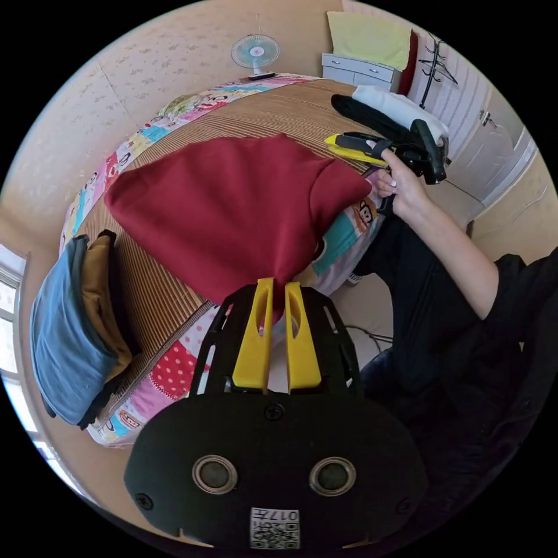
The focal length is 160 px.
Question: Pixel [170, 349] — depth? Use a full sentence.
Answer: In this image, the depth of pixel [170, 349] is roughly 25.9 cm.

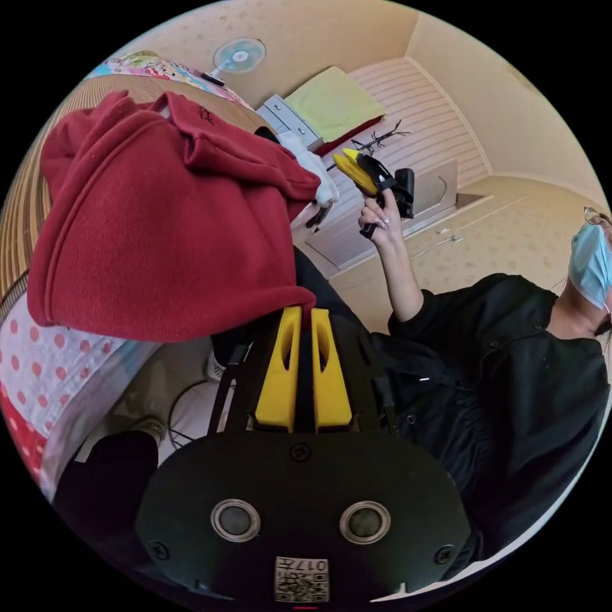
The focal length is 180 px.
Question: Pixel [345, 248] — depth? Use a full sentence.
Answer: In this image, the depth of pixel [345, 248] is roughly 270.7 cm.

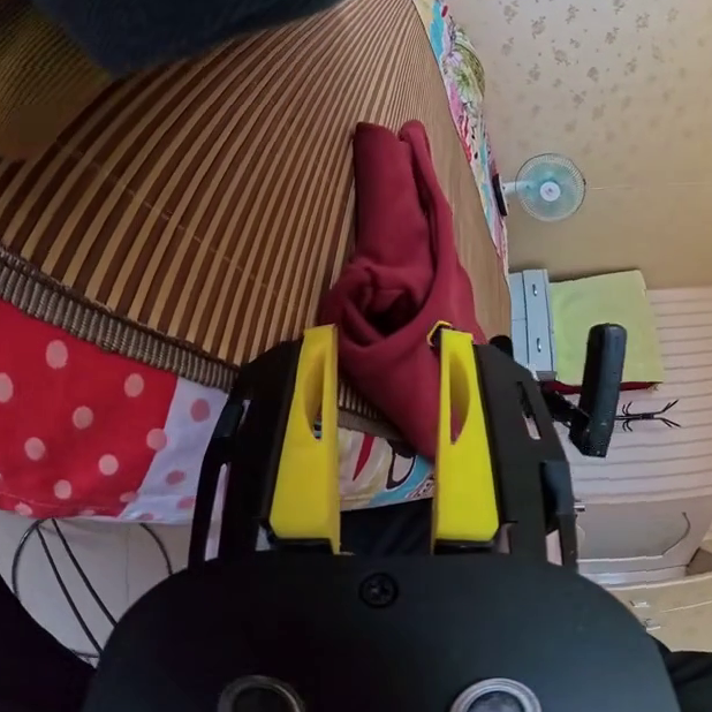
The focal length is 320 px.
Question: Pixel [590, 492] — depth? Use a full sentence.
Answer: In this image, the depth of pixel [590, 492] is roughly 220.7 cm.

